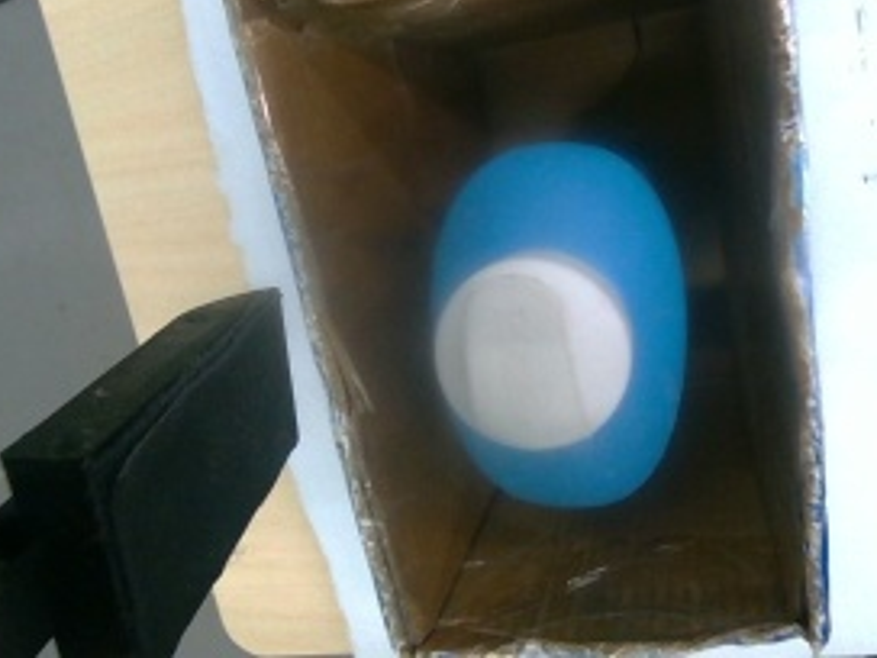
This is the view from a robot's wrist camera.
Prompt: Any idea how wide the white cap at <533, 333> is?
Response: 31 millimeters

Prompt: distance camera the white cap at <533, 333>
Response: 107 millimeters

